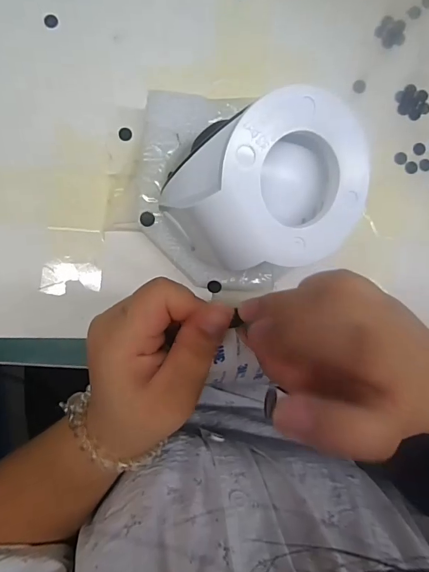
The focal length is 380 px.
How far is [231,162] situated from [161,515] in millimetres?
221

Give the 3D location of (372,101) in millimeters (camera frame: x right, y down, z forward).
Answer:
(134, -156, 325)

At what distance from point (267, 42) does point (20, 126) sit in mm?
214

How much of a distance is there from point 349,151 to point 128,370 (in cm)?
15.6

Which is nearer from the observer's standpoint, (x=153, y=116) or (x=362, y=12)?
(x=153, y=116)

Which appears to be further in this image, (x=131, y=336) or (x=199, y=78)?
(x=199, y=78)

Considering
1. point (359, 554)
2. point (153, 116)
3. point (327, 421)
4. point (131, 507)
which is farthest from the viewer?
point (153, 116)

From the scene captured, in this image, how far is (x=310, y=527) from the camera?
0.783 feet

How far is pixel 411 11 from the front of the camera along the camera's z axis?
330 mm

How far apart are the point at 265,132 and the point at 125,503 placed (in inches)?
9.57

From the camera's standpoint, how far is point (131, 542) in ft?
0.75

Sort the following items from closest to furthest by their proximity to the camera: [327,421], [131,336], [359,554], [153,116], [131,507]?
[327,421] → [131,336] → [359,554] → [131,507] → [153,116]

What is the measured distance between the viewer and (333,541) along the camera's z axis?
0.23 meters

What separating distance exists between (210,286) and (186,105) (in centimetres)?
13.0

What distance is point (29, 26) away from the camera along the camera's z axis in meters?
0.31

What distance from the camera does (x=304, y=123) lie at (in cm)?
18.8

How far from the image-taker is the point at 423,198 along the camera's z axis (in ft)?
1.06

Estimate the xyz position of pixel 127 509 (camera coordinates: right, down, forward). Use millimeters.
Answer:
(-56, 144, 248)

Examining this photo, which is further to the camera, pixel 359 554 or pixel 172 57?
pixel 172 57

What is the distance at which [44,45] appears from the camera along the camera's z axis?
31.0cm

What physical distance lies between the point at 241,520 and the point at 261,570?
0.03 metres

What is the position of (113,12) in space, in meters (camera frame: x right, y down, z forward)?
(-0.082, -0.223, 0.314)

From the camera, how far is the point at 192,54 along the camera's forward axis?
31.3 centimetres
